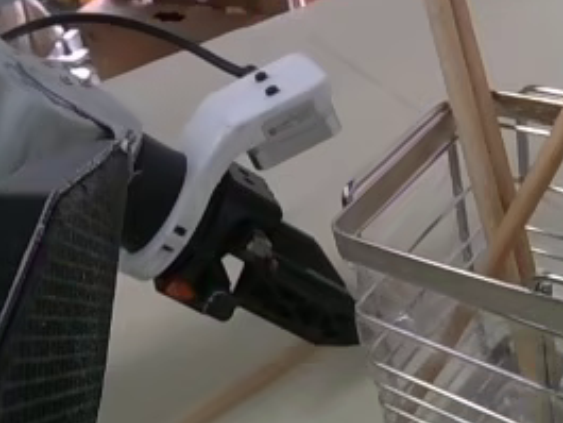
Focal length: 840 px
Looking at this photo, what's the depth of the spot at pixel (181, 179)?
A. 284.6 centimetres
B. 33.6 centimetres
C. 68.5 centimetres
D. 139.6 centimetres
B
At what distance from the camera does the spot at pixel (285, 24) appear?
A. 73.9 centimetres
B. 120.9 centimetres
A
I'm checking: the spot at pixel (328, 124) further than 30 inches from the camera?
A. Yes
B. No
B
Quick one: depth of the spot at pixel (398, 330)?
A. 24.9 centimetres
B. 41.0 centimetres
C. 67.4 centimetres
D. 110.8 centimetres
A
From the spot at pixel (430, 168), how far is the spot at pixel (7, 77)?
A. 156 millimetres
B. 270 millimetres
A
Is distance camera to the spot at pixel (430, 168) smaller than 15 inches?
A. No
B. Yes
B
